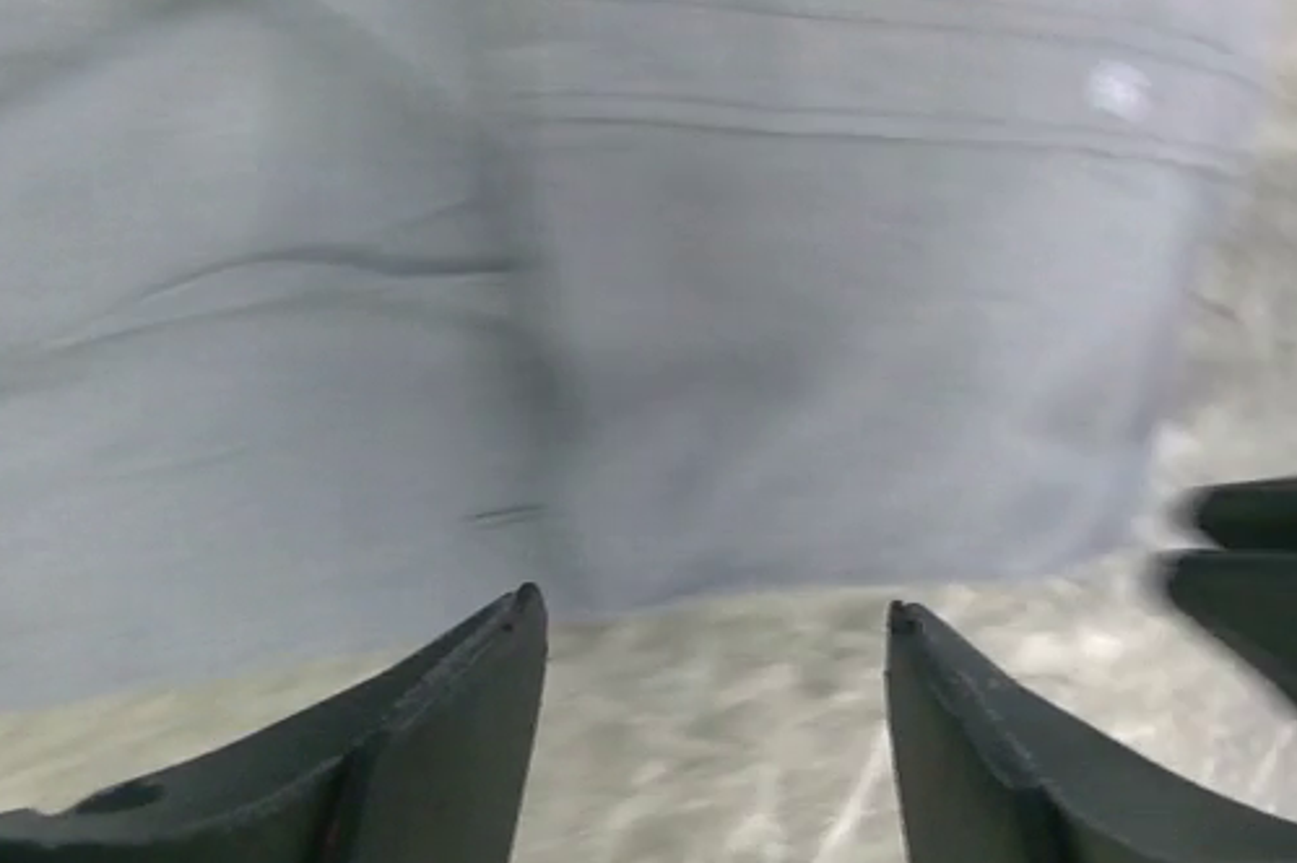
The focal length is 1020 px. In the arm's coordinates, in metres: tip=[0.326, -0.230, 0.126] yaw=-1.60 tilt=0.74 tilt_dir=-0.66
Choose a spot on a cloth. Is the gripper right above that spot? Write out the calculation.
Cloth: pixel (424, 237)
Going straight down, the gripper lands at: (504, 443)
Error right in the picture: about -0.015 m
Error up in the picture: about 0.049 m
Picture right, in the arm's axes = (cos(yaw), sin(yaw)) = (cos(-1.60), sin(-1.60)) = (-0.029, -1.000)
Picture up, in the arm's axes = (-sin(yaw), cos(yaw)) = (1.000, -0.029)
Move = error right * picture right + error up * picture up = -0.015 * (-0.029, -1.000) + 0.049 * (1.000, -0.029) = (0.049, 0.014) m
New position = tip + move = (0.326, -0.230) + (0.049, 0.014) = (0.375, -0.216) m
Length of the move = sqrt(0.049^2 + 0.014^2) = 0.051 m
Lined up (within 0.02 m)? 0.051 >= 0.02, so no
